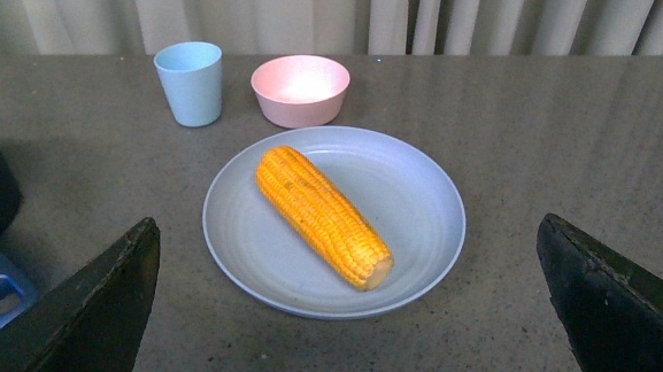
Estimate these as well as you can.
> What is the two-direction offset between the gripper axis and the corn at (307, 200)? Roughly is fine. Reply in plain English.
Aligning the claw with the corn at (307, 200) in the gripper's frame takes 1 centimetre left and 17 centimetres down.
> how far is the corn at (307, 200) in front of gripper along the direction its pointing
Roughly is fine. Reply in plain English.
For the fingertips to be even with the corn at (307, 200), the arm must advance 22 centimetres.
